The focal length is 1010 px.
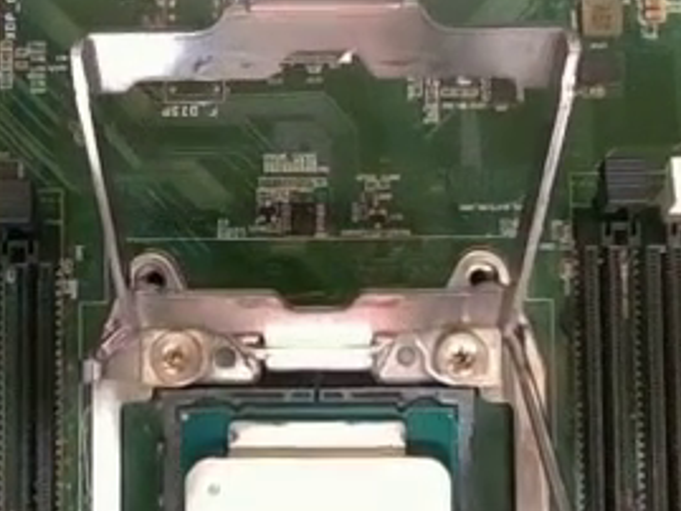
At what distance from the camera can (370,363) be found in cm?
16.7

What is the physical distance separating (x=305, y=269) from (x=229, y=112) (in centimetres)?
3.0

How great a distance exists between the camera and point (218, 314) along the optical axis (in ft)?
0.54

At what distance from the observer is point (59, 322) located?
6.64 inches

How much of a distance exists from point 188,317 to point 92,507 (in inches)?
1.43

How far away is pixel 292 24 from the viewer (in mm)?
169

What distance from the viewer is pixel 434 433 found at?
6.54 inches

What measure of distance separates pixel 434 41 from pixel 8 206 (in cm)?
7.6

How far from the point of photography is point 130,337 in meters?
0.17

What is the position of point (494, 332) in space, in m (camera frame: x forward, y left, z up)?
(0.168, -0.025, -0.012)

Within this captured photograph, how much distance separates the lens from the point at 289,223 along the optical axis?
171 mm

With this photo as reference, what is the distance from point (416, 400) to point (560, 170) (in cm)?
4.6

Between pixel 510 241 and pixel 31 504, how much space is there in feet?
0.30

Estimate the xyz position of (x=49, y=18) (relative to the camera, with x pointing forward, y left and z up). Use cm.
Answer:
(16.9, 5.1, 4.1)

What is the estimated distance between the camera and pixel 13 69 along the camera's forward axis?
0.553ft

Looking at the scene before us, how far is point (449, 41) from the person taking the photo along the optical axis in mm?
171

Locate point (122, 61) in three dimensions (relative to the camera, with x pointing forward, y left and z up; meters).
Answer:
(0.168, 0.037, 0.033)

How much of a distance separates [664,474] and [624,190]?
49 millimetres
